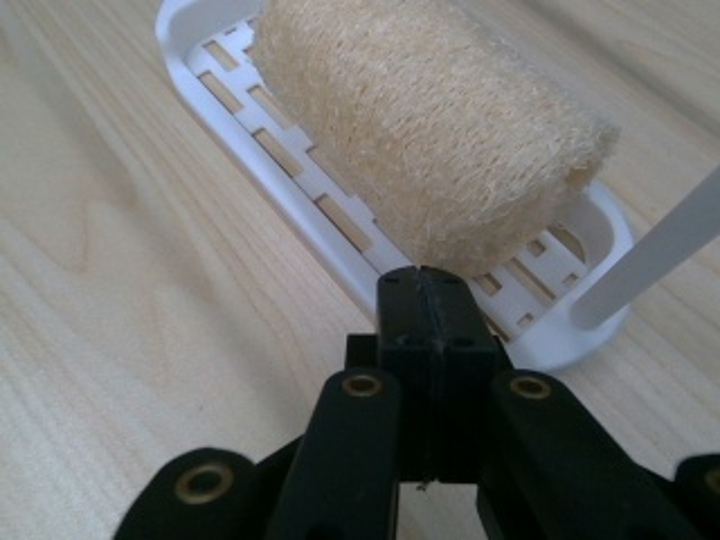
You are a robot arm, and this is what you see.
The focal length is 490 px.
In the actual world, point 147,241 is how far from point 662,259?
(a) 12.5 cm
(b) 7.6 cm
a

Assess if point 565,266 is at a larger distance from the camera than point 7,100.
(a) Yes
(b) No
b

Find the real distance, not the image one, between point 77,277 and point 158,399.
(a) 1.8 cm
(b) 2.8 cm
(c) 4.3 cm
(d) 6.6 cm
c

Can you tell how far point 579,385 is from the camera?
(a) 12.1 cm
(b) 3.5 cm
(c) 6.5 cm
a

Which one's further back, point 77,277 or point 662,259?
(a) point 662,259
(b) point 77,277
b

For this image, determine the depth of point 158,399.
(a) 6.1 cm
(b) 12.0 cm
b

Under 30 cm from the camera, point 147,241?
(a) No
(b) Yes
b

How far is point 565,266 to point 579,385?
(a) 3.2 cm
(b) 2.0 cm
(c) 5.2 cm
a

